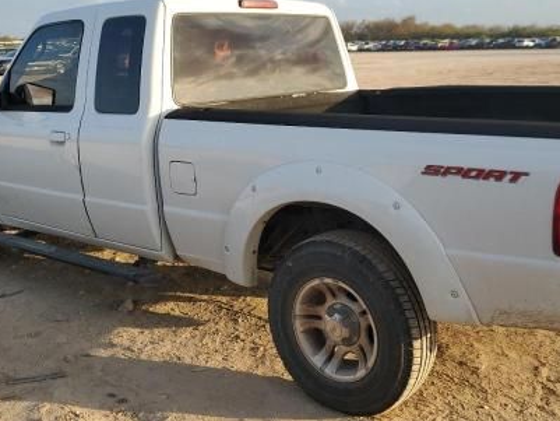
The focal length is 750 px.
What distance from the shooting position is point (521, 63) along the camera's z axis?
42.1m

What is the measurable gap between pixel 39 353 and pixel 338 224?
79.8 inches

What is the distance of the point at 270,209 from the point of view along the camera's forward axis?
380 centimetres

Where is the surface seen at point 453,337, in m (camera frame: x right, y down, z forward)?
(1.04, 0.76, 4.50)

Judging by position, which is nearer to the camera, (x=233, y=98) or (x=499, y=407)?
(x=499, y=407)

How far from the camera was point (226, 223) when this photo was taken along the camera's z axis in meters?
4.04

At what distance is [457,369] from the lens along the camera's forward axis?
4118mm

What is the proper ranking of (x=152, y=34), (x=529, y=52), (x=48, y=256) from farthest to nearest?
(x=529, y=52) → (x=48, y=256) → (x=152, y=34)

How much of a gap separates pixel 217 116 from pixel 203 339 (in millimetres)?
1470

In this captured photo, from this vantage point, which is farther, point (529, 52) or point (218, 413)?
point (529, 52)

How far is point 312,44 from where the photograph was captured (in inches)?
213

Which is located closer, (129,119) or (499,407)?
(499,407)

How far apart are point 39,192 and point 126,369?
62.6 inches

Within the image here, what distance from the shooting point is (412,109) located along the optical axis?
5410mm

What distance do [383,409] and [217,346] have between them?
4.34ft

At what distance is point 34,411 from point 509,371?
2.51m

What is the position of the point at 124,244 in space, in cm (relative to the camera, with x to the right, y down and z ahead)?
(-98, 21, 476)

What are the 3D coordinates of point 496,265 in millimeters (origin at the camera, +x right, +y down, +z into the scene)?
(892, 224, 3066)

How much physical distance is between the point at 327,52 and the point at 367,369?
2.76 m

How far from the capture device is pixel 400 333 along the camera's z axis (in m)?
3.37

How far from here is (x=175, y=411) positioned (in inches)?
150

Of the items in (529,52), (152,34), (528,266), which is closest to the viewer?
(528,266)

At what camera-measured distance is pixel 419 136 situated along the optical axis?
3.19m
